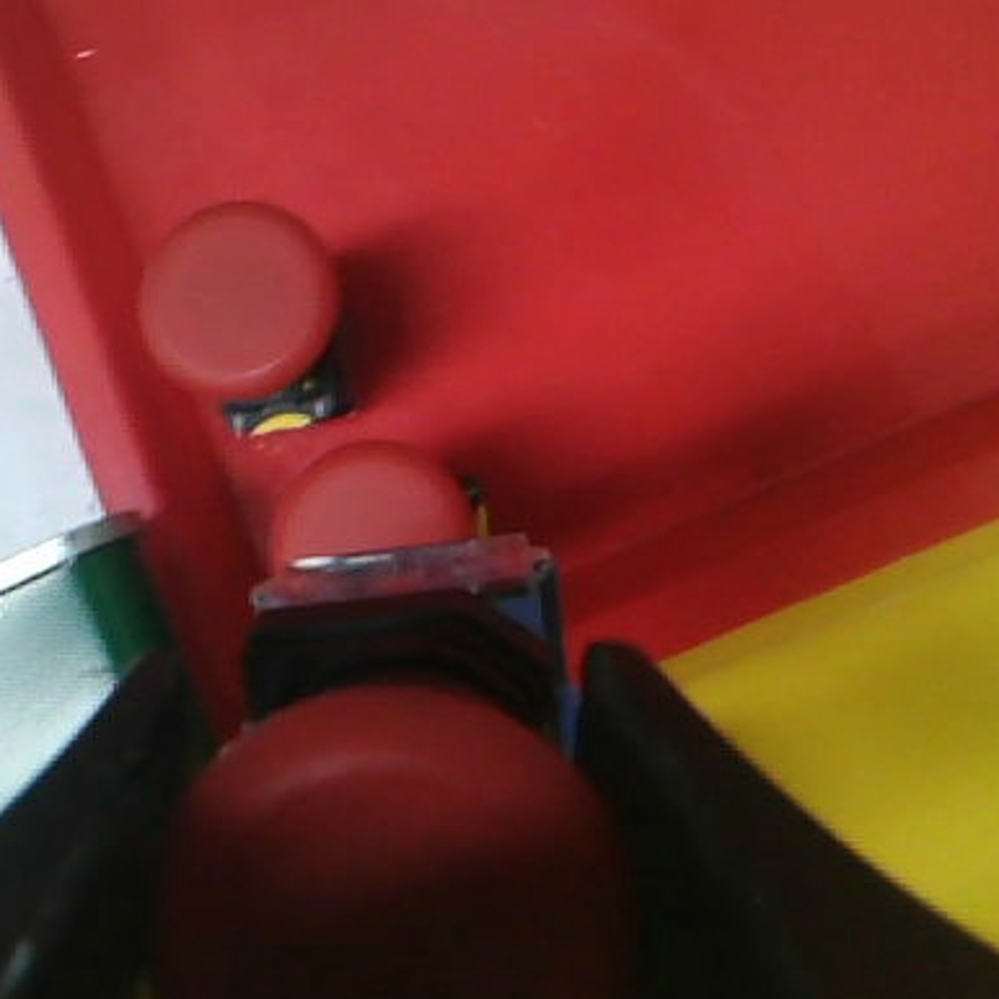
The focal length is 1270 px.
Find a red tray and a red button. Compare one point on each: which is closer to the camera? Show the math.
Red tray: at (754, 159), depth: about 31.9 cm
Red button: at (241, 296), depth: about 24.6 cm
Compare the depths: 24.6 < 31.9
Answer: red button
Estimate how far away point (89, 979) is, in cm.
7.5
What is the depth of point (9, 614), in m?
0.25
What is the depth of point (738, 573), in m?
0.28
